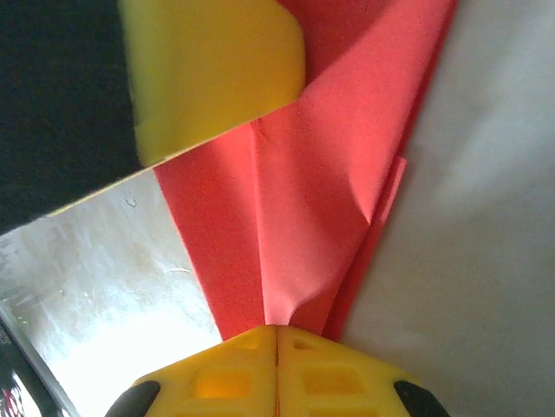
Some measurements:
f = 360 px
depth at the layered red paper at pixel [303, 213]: 8.1 centimetres
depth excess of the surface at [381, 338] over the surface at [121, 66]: 3.3 centimetres
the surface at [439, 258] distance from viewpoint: 6.8 centimetres
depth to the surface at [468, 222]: 6.3 centimetres
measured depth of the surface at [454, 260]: 6.6 centimetres
